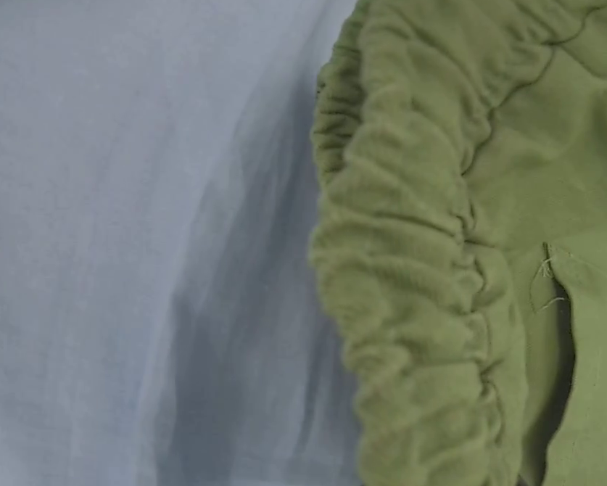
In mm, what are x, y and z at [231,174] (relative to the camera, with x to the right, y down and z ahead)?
(-18, -17, 96)

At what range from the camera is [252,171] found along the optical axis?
98mm

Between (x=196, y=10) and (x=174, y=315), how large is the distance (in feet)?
0.245

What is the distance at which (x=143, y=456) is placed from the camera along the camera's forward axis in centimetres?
8.6

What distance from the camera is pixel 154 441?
88mm

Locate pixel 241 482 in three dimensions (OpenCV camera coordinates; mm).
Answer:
(-20, 63, 94)

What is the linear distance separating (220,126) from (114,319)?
51mm

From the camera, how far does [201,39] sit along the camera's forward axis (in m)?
0.092

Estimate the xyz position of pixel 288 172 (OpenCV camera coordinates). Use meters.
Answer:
(-0.004, -0.018, 0.101)

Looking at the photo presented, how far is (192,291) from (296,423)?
45 millimetres

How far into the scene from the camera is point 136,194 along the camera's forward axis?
8.8 centimetres

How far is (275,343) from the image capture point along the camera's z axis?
10.0 centimetres

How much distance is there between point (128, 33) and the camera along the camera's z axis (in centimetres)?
8.6

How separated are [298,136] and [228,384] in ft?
0.217

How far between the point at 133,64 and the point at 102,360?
6.7cm

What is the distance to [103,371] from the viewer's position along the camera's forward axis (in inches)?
3.33

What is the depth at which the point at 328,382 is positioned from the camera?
10.5cm
